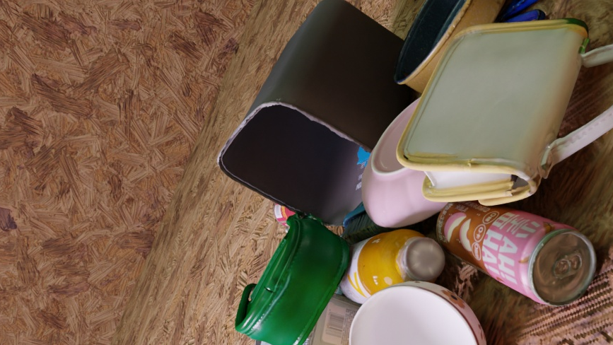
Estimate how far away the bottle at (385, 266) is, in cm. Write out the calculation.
Edges: (339, 286), (444, 253)
True size ≈ 10.7 cm
Apparent size = sqrt((444 - 339)^2 + (286 - 253)^2) = 110 px
Focal length ≈ 650 px
Depth = focal length * true size / apparent size = 650 * 10.7 / 110 = 63.2 cm
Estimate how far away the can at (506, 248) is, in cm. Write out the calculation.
Edges: (443, 209), (591, 282)
True size ≈ 12.8 cm
Apparent size = sqrt((591 - 443)^2 + (282 - 209)^2) = 165 px
Depth = focal length * true size / apparent size = 650 * 12.8 / 165 = 50.4 cm
